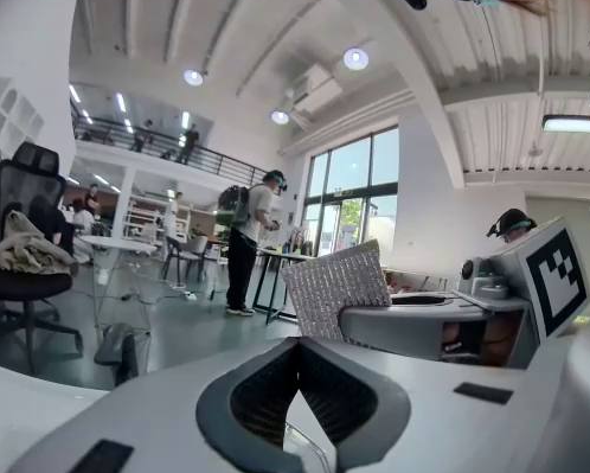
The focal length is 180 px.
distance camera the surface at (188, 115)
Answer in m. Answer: 4.930 meters.
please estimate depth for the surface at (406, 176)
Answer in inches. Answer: 131.6 inches.
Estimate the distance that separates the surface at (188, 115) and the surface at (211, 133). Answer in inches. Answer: 41.3 inches.
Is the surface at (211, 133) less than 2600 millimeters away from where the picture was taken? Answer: No.
